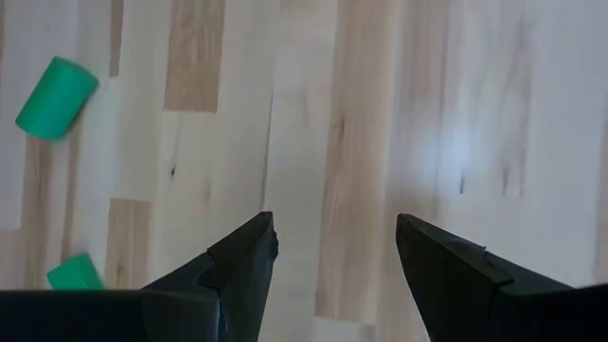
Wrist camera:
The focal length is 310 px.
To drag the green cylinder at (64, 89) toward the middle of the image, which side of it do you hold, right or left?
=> right
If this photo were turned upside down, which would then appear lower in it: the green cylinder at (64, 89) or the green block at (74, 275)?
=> the green cylinder
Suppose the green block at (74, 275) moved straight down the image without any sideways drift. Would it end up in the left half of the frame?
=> yes
